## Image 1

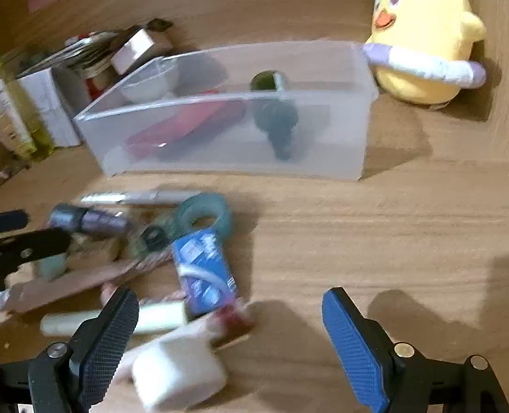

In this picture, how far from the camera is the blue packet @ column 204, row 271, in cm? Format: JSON {"value_cm": 16.0}
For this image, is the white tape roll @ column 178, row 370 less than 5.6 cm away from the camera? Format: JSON {"value": false}
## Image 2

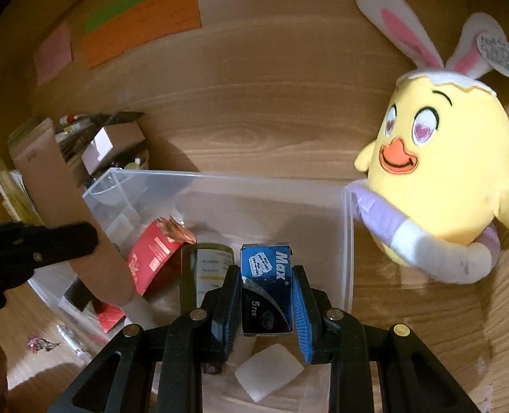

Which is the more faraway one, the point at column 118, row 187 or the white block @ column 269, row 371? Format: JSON {"value": "point at column 118, row 187"}
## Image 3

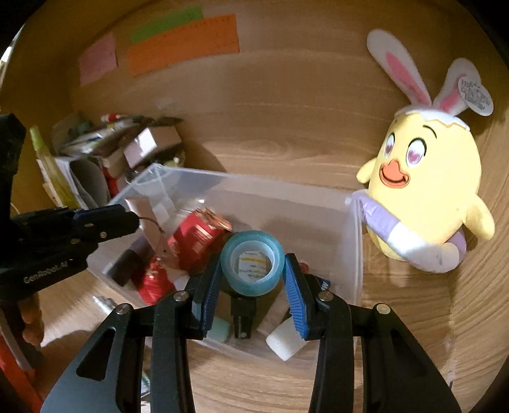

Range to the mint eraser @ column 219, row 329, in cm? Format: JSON {"value_cm": 14.6}
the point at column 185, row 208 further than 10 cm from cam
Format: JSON {"value": true}
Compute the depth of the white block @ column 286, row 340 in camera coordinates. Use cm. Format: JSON {"value_cm": 11.8}
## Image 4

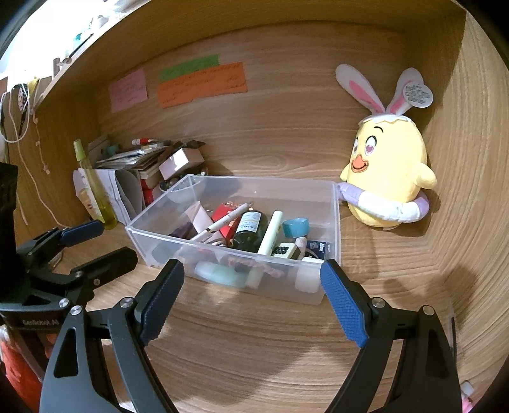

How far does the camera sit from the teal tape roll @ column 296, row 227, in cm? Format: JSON {"value_cm": 26.5}
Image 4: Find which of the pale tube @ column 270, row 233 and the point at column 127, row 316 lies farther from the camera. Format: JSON {"value": "pale tube @ column 270, row 233"}
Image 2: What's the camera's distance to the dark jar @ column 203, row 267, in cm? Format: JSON {"value_cm": 14.3}
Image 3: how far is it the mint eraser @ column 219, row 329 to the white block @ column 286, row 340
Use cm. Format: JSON {"value_cm": 6.0}
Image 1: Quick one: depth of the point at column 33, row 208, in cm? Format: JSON {"value_cm": 27.0}
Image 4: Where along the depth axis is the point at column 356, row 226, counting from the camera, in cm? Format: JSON {"value_cm": 28.6}
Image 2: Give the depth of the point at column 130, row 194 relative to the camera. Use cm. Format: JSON {"value_cm": 23.5}
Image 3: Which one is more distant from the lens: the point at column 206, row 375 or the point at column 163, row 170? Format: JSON {"value": "point at column 163, row 170"}
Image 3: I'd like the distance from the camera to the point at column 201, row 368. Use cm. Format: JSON {"value_cm": 12.8}
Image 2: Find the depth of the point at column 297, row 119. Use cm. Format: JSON {"value_cm": 24.5}
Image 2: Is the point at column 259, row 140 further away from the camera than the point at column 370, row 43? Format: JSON {"value": true}
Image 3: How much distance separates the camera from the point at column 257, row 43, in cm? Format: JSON {"value_cm": 18.6}
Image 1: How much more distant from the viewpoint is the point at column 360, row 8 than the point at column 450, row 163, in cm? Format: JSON {"value_cm": 10.6}
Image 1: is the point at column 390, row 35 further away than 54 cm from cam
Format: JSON {"value": false}
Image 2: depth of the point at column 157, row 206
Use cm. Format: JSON {"value_cm": 23.7}
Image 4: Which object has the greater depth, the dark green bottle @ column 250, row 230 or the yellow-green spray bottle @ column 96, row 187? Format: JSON {"value": "yellow-green spray bottle"}
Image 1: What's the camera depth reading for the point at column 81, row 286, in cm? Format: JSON {"value_cm": 16.0}
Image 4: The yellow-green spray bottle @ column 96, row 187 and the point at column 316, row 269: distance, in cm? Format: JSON {"value_cm": 43.4}
